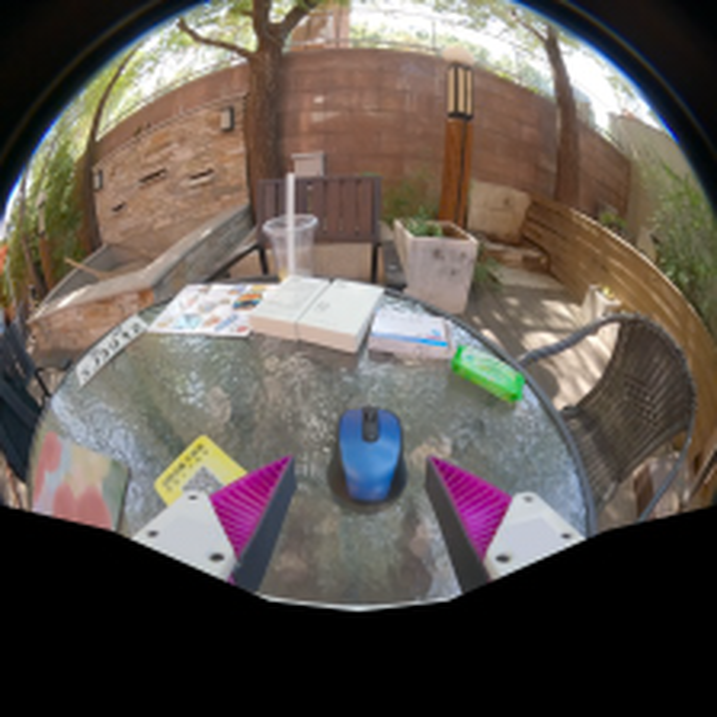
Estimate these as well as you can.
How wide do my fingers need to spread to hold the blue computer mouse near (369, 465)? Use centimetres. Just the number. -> 5.0
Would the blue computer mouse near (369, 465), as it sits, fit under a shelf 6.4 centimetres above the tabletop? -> Yes.
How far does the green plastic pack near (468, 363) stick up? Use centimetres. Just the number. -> 2.0
